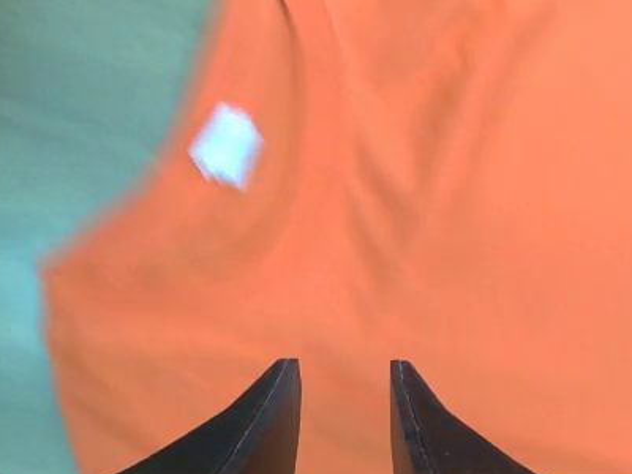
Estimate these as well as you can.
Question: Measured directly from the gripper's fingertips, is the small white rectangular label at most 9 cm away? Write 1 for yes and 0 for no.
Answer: 0

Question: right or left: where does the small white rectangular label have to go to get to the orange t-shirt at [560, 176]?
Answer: right

